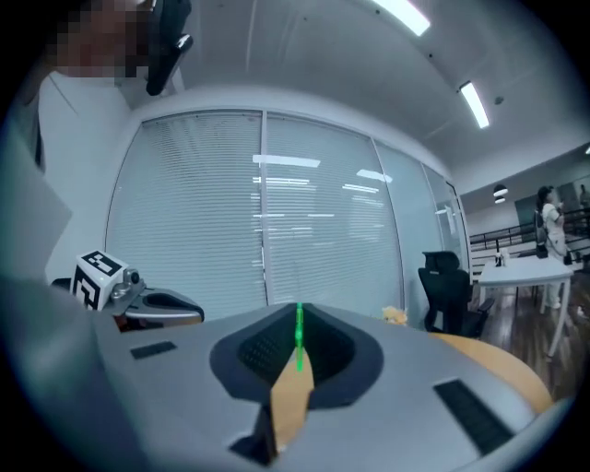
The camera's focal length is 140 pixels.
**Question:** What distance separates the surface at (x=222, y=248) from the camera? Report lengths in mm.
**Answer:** 691 mm

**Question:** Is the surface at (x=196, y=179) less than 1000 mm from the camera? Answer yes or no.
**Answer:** Yes

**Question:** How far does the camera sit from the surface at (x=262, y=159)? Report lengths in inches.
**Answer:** 32.6 in

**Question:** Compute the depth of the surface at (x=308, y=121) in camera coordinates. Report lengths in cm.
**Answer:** 100.9 cm

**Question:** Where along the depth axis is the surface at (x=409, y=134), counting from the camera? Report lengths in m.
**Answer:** 1.620 m

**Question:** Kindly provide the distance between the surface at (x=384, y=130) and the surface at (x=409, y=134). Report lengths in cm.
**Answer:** 86.5 cm

